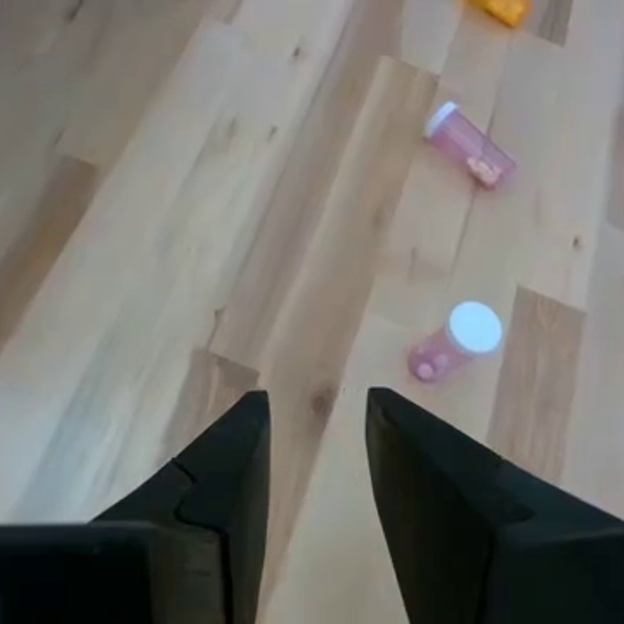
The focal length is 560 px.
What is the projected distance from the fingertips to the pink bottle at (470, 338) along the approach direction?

About 15.1 cm, forward only.

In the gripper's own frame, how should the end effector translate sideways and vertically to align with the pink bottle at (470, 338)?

Shift 8.7 cm to the right and 4.5 cm down.

